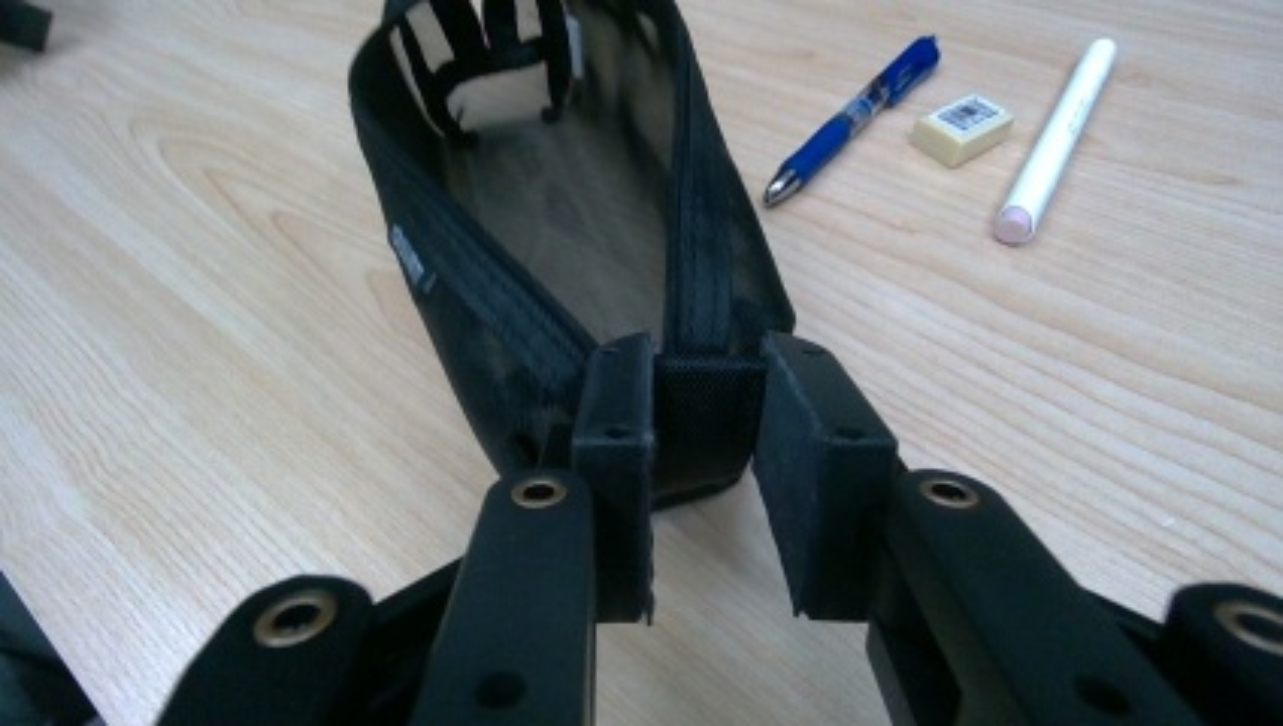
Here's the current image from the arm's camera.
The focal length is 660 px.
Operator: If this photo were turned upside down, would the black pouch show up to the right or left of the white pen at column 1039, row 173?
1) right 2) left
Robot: 1)
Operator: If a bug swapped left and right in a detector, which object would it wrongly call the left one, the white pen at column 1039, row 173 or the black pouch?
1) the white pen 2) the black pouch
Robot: 1)
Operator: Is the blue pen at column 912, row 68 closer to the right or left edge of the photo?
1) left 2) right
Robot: 2)
